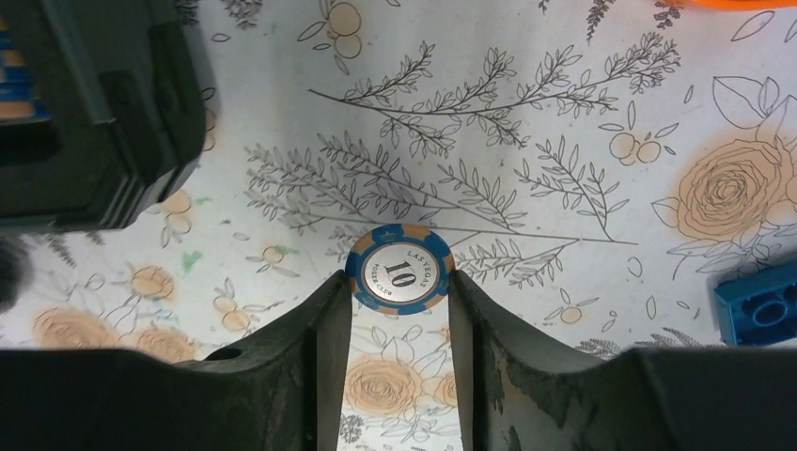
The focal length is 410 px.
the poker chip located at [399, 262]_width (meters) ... 0.038
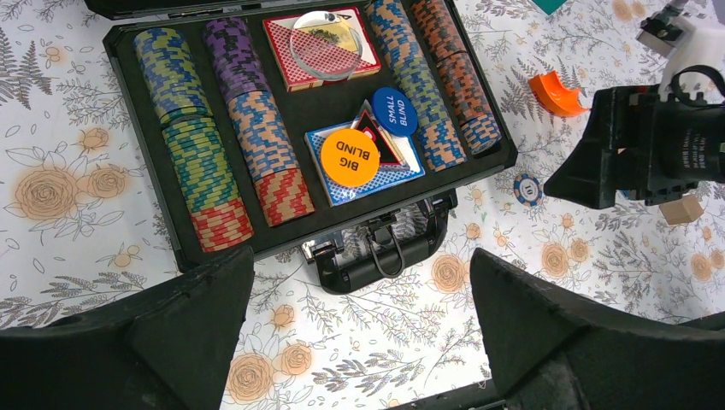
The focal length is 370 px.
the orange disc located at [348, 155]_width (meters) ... 0.048
